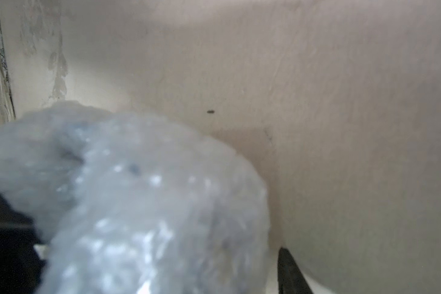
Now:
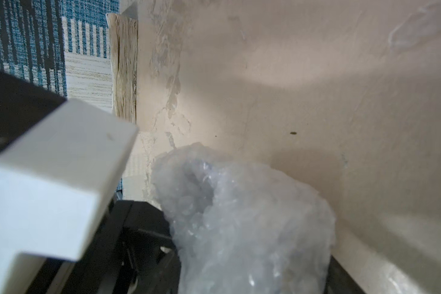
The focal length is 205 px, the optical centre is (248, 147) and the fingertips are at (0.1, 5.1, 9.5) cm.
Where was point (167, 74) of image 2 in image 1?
[47, 50]
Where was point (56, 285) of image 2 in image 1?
out of view
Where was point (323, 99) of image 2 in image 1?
[239, 67]
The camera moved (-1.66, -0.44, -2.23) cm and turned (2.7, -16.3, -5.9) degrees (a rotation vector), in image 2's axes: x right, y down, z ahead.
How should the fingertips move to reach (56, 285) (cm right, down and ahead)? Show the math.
In image 1: out of view, so can't triangulate
Estimated depth ≈ 8.8 cm
Right of the camera ≈ -8.2 cm
Down from the camera ≈ 5.6 cm
From the fingertips = (right, down, depth) − fingertips = (-8.2, 5.6, 8.8) − (0.1, 5.1, 9.5) = (-8.3, 0.5, -0.7) cm
Between the fingers? no
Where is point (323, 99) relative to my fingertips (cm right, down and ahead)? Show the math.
In image 1: (239, 67)
Lens distortion: small
Corrected for the turn = (239, 67) rotated by (-2.7, 16.3, 5.9) degrees = (306, 78)
Shift in y = 78 − 99 = -21 px
Pixels from centre = 78 − 147 = -69 px
Depth = (focal length × move down − pixels from centre × move ahead) / shift = (205 × (-0.44) − (-69) × (-2.23)) / (-21) = (-90.2 − 153.87) / (-21) = -244.07 / (-21) = 11.6 cm
Right of the camera ≈ 4.3 cm
Down from the camera ≈ -2.5 cm
From the fingertips = (right, down, depth) − fingertips = (4.3, -2.5, 11.6) − (0.1, 5.1, 9.5) = (4.2, -7.6, 2.1) cm
Between the fingers? no
